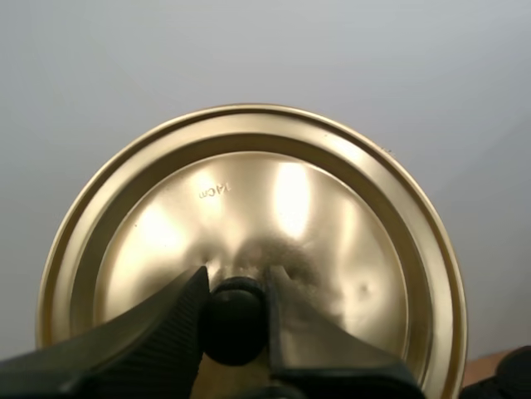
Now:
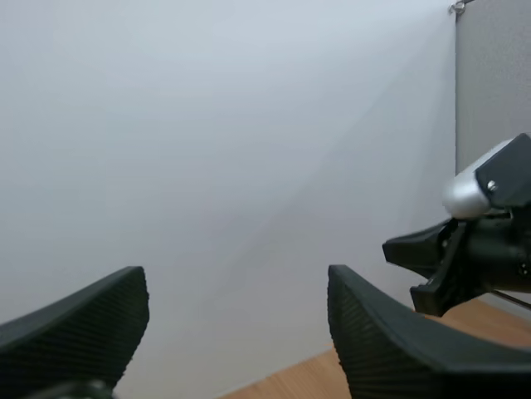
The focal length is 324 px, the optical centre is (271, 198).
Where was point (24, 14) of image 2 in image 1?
[160, 19]
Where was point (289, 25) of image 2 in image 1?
[438, 26]
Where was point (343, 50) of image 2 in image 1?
[497, 57]
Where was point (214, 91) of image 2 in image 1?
[340, 104]
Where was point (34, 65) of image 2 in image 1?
[164, 73]
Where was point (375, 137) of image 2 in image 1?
[509, 162]
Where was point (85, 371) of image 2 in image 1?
on the gripper
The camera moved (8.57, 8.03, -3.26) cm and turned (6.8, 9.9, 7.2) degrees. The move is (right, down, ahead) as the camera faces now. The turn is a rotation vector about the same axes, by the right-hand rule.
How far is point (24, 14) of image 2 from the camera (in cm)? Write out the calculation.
In image 1: (160, 19)
Lens distortion: small
With the camera's turn undone = (160, 19) rotated by (-6.8, -9.9, -7.2) degrees = (81, 73)
Shift in y = 73 - 14 = 59 px
Pixels from centre = 73 - 198 = -125 px
Depth = (focal length × move down - pixels from centre × move ahead) / shift = (324 × 8.03 - (-125) × (-3.26)) / 59 = (2601.72 - 407.5) / 59 = 2194.22 / 59 = 37.2 cm
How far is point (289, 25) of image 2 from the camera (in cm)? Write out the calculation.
In image 1: (438, 26)
Lens distortion: small
With the camera's turn undone = (438, 26) rotated by (-6.8, -9.9, -7.2) degrees = (348, 68)
Shift in x = 348 - 289 = 59 px
Pixels from centre = 348 - 271 = 77 px
Depth = (focal length × move right - pixels from centre × move ahead) / shift = (324 × 8.57 - 77 × (-3.26)) / 59 = (2776.68 - (-251.02)) / 59 = 3027.7 / 59 = 51.3 cm
